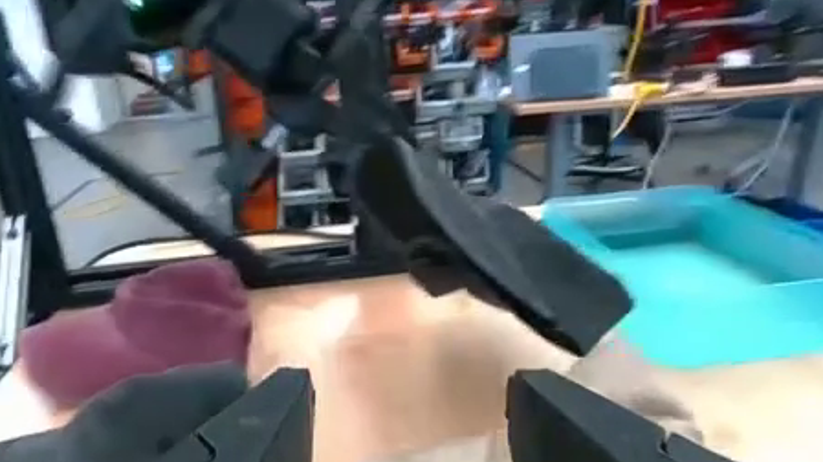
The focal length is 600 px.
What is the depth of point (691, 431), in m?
0.322
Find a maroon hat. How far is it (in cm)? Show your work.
Pixel: (173, 323)
Edge pixels: (23, 357), (248, 306)
Apparent size = sqrt((248 - 23)^2 + (357 - 306)^2) = 231 px
Physical size ≈ 18.8 cm
Depth = focal length * physical size / apparent size = 600 * 18.8 / 231 = 48.8 cm
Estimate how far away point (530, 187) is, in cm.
340.6
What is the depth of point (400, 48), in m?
2.035
